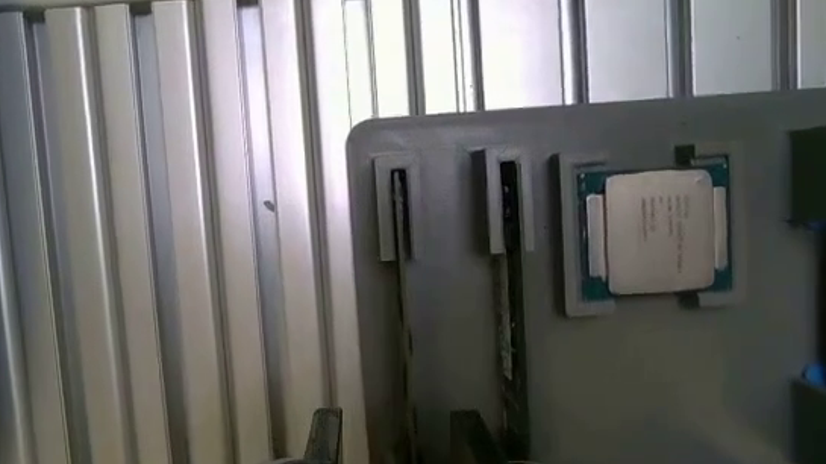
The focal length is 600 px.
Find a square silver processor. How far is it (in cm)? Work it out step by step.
Location: (661, 228)
Edges: (657, 172), (664, 291)
Size in pixels = √((664 − 657)² + (291 − 172)²) = 119 px
Actual size ≈ 4.2 cm
Distance = focal length × actual size ÷ size in pixels = 600 × 4.2 ÷ 119 = 21.2 cm
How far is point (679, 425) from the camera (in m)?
0.224
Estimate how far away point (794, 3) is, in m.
0.222
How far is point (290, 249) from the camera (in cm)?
23.0
